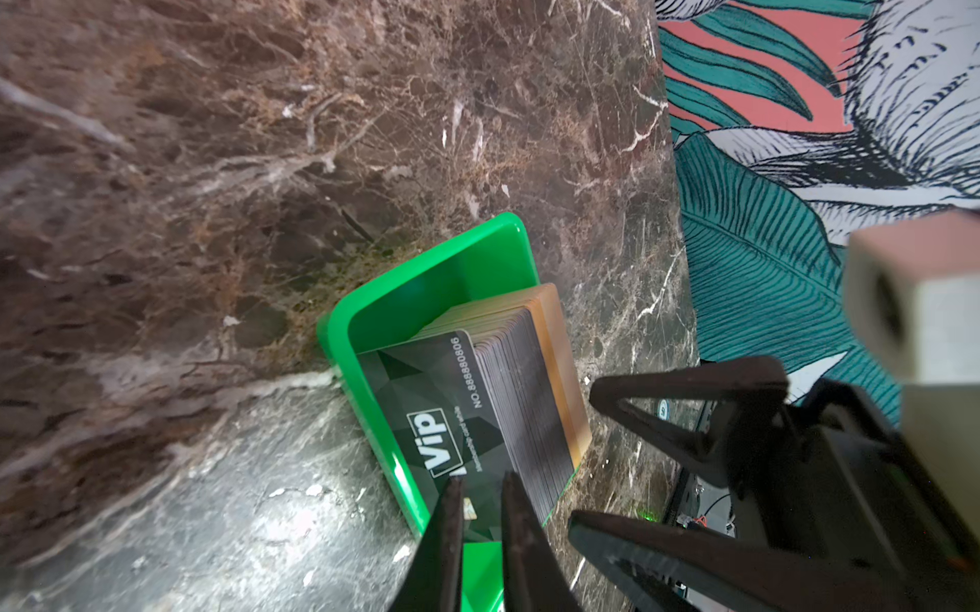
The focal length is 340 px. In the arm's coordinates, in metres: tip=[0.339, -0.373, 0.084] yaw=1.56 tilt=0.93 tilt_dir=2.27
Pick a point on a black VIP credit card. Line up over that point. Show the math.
Black VIP credit card: at (423, 375)
Where the gripper would land: (361, 439)
Gap right in the image ≈ 0.007 m
Gap up in the image ≈ 0.026 m
Image right, in the arm's axes = (cos(yaw), sin(yaw)) = (cos(1.56), sin(1.56)) = (0.011, 1.000)
Image up, in the arm's axes = (-sin(yaw), cos(yaw)) = (-1.000, 0.011)
Move = gap right × image right + gap up × image up = 0.007 × (0.011, 1.000) + 0.026 × (-1.000, 0.011) = (-0.026, 0.007) m
Goal = tip + move = (0.339, -0.373) + (-0.026, 0.007) = (0.313, -0.366) m
Distance to move = √((-0.026)² + 0.007²) = 0.027 m
Lined up before moving (within 0.02 m)? 0.027 ≥ 0.02, so no
